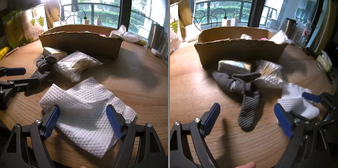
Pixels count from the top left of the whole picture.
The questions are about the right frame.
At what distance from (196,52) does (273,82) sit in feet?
0.849

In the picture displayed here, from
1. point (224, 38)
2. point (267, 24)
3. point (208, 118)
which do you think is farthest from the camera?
point (267, 24)

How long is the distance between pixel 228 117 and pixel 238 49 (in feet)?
0.495

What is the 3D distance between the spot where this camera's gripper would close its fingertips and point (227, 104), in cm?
3.6

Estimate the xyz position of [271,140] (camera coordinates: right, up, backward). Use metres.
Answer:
(0.034, -0.100, -0.113)

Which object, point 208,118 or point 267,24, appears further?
point 267,24

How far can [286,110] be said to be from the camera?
0.143m

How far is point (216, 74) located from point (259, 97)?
0.094 meters

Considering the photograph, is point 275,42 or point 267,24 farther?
point 267,24

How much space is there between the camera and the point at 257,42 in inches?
6.80

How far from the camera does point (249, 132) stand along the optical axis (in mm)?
115

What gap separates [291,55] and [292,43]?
0.186 metres

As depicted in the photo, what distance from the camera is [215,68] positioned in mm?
178

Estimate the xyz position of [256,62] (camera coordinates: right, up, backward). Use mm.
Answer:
(6, 54, -190)

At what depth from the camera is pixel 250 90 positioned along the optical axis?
0.451 feet

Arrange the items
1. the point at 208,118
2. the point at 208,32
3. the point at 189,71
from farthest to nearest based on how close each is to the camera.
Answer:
the point at 208,32 → the point at 189,71 → the point at 208,118

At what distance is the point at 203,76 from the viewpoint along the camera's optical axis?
6.12 inches

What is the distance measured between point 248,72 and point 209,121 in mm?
106

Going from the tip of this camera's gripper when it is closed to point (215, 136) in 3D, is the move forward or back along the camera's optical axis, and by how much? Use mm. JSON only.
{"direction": "back", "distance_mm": 35}

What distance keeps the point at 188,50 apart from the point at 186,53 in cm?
2.3

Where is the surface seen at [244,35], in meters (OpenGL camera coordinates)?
(-0.029, 0.166, -0.233)

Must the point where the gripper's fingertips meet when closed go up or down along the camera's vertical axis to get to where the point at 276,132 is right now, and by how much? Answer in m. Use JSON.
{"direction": "down", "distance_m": 0.057}

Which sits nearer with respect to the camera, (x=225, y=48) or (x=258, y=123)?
(x=258, y=123)

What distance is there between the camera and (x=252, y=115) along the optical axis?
0.410 feet

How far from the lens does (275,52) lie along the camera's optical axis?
23.0cm

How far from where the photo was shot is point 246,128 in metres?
0.117

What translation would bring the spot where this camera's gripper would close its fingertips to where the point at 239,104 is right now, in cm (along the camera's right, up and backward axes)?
(-1.4, -0.4, -1.2)
